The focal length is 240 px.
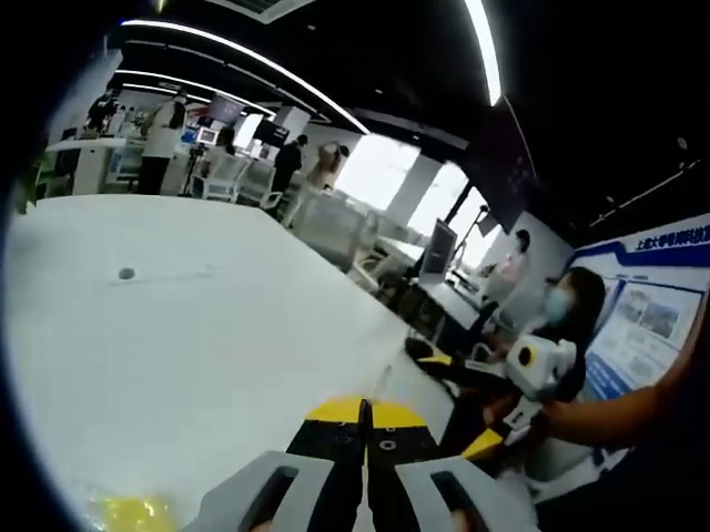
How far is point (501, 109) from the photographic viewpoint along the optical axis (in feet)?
1.57

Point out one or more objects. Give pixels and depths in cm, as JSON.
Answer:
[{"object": "white table", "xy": [201, 333], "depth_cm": 29.8}]

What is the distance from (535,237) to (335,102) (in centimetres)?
431.6

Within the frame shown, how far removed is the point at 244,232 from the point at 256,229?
74 mm

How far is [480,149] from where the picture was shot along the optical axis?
54.5cm

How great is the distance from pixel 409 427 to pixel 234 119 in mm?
3436

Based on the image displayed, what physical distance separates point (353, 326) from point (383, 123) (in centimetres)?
473.8

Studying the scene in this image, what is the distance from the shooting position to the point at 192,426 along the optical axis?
6.97 inches

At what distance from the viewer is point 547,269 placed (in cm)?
313.6

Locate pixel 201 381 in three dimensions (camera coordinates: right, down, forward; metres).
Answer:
(-0.218, 0.123, 0.234)

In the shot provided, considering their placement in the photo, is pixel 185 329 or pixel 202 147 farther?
pixel 202 147

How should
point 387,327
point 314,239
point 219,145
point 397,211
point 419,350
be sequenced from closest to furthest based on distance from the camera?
point 419,350 < point 387,327 < point 314,239 < point 219,145 < point 397,211

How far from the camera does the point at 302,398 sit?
312 mm

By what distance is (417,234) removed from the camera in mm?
4162

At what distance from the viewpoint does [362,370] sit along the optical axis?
43.9 centimetres

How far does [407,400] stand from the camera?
420mm

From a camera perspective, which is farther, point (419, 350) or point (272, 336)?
point (419, 350)

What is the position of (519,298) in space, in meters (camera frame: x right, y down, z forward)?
(2.571, 0.174, 3.361)
